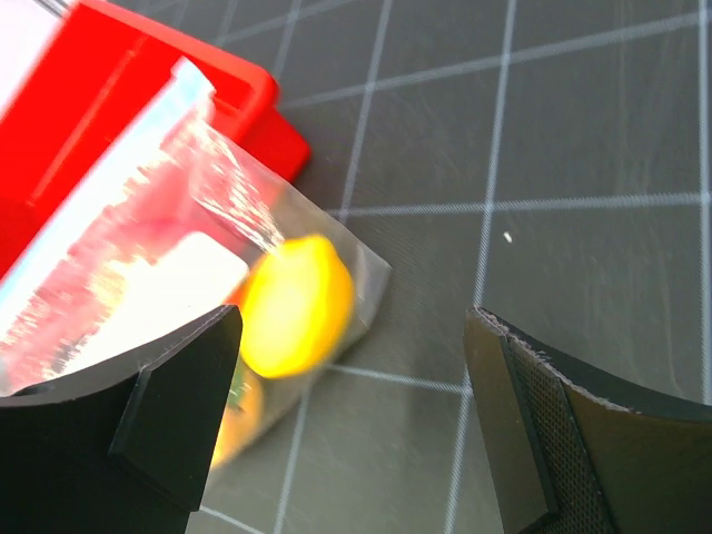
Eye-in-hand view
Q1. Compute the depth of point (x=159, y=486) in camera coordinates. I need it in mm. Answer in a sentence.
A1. In camera coordinates, point (x=159, y=486) has a depth of 91 mm.

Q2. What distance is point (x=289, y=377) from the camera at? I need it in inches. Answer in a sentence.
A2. The z-distance from the camera to point (x=289, y=377) is 10 in.

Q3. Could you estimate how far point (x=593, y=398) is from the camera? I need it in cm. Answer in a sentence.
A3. The distance from the camera to point (x=593, y=398) is 7 cm.

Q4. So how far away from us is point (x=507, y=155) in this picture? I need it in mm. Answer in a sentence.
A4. From the viewpoint of this photo, point (x=507, y=155) is 265 mm away.

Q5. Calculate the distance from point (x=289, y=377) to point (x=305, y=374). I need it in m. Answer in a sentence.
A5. Taking depth into account, point (x=289, y=377) and point (x=305, y=374) are 0.01 m apart.

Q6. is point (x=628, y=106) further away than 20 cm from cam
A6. Yes.

